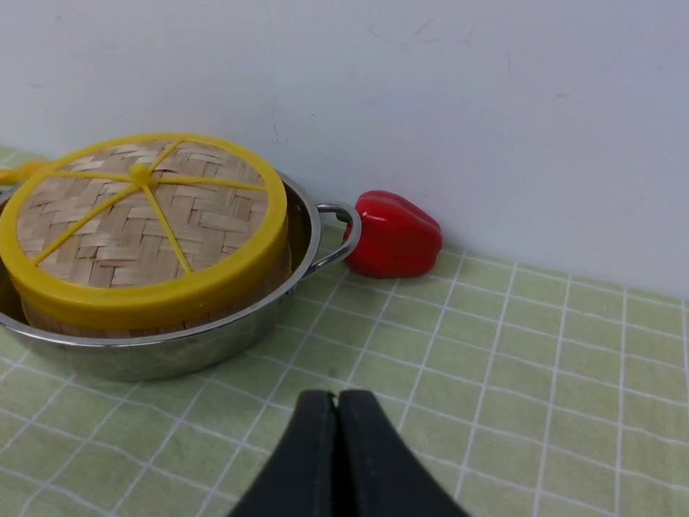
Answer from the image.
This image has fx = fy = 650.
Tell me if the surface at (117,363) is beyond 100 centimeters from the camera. No.
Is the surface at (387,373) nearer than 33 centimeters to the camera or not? No.
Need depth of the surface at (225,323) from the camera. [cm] Its depth is about 42.8 centimeters.
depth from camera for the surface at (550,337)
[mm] About 545 millimeters from the camera.
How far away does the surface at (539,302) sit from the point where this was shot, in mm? Depth: 581 millimeters.
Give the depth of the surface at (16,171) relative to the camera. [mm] 691 millimeters from the camera.
